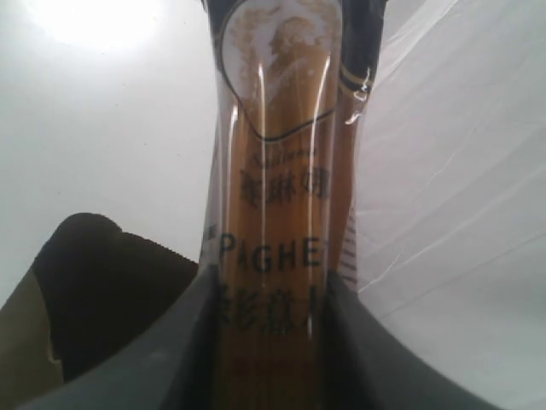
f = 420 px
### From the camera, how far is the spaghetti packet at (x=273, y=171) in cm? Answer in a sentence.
The depth of the spaghetti packet at (x=273, y=171) is 9.8 centimetres.

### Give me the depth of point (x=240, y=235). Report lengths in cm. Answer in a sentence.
The camera sees point (x=240, y=235) at a depth of 9.7 centimetres.

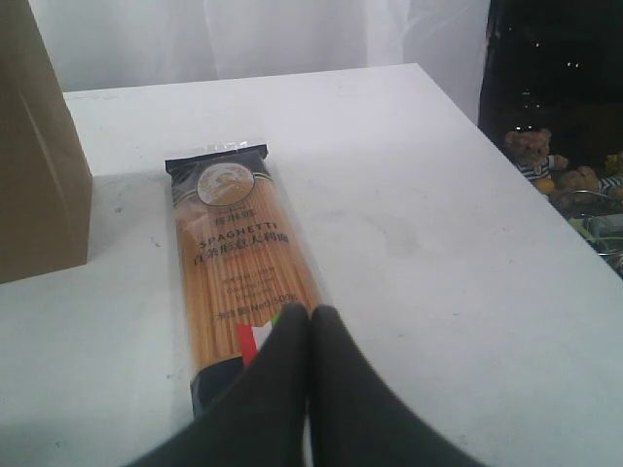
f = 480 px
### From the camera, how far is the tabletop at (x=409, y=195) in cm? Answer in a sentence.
The depth of the tabletop at (x=409, y=195) is 44.5 centimetres.

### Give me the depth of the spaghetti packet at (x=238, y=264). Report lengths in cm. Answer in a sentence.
The camera sees the spaghetti packet at (x=238, y=264) at a depth of 33.5 centimetres.

